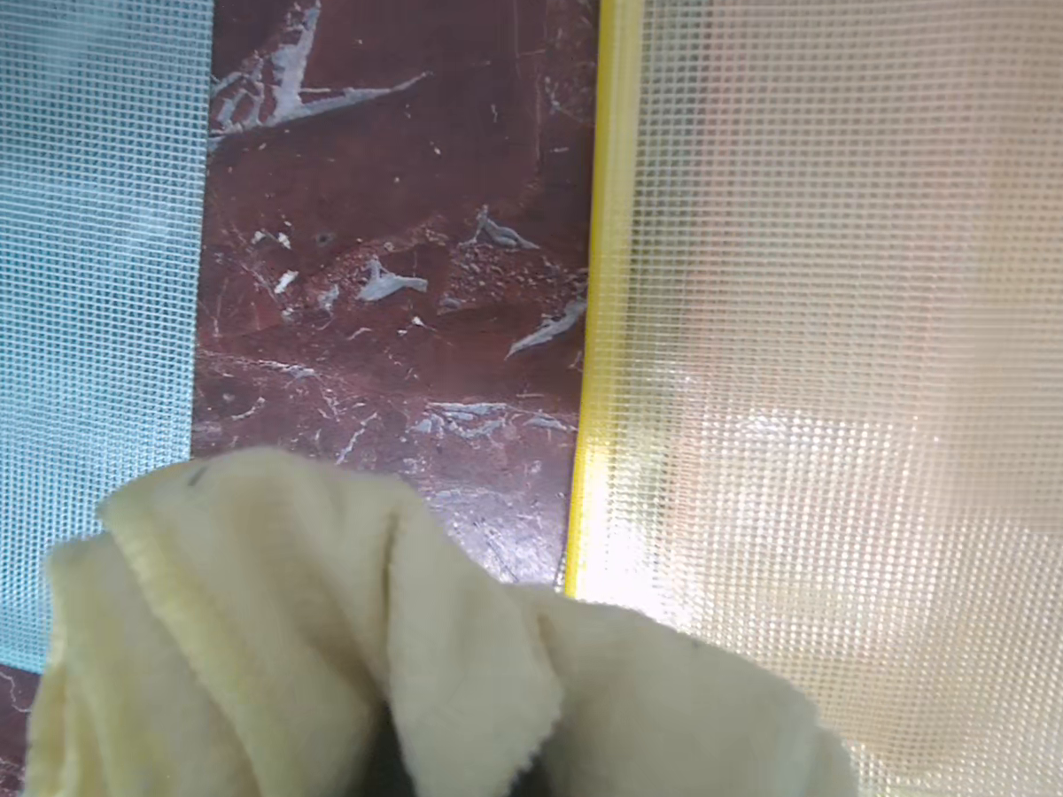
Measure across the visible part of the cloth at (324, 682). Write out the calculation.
True span ≈ 10.8 cm
Edge pixels: (42, 682), (786, 682)
Span in the image = 786 − 42 = 744 px
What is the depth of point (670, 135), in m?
0.196
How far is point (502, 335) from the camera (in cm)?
21.7
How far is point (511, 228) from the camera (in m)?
0.210
